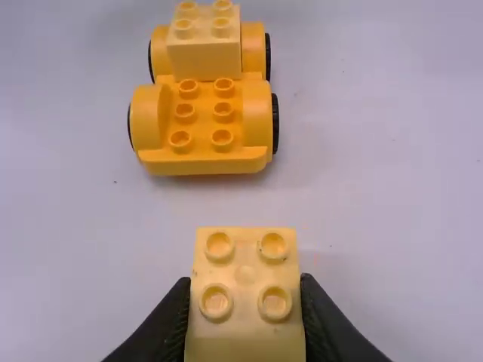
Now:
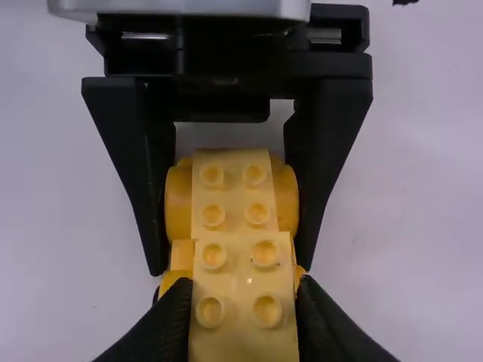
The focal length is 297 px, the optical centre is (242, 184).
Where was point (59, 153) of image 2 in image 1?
[39, 61]
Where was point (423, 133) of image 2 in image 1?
[363, 24]
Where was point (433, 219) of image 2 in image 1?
[370, 77]
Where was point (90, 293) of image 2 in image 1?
[58, 143]
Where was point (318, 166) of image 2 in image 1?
out of view
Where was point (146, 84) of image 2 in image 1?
out of view
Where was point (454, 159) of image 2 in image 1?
[392, 38]
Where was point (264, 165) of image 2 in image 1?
moved
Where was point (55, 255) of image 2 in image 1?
[30, 122]
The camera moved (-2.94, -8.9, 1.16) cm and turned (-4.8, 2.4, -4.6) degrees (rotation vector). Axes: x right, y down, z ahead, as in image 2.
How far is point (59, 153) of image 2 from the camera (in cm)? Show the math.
Match in image 1: (39, 61)
Lens distortion: small
Without the rotation = (39, 61) rotated by (4.8, -2.4, 4.6) degrees = (23, 8)
Disparity in y = 8 - 153 = -145 px
Pixels from centre = 8 - 184 = -176 px
Depth = (focal length * move down - pixels from centre * move ahead) / disparity = (297 * (-8.9) - (-176) * 1.16) / (-145) = (-2643.3 - (-204.16)) / (-145) = -2439.14 / (-145) = 16.8 cm
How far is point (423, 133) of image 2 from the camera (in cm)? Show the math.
Match in image 1: (363, 24)
Lens distortion: small
Without the rotation = (363, 24) rotated by (4.8, -2.4, 4.6) degrees = (368, 4)
Disparity in y = 4 - 133 = -129 px
Pixels from centre = 4 - 184 = -180 px
Depth = (focal length * move down - pixels from centre * move ahead) / disparity = (297 * (-8.9) - (-180) * 1.16) / (-129) = (-2643.3 - (-208.8)) / (-129) = -2434.5 / (-129) = 18.9 cm
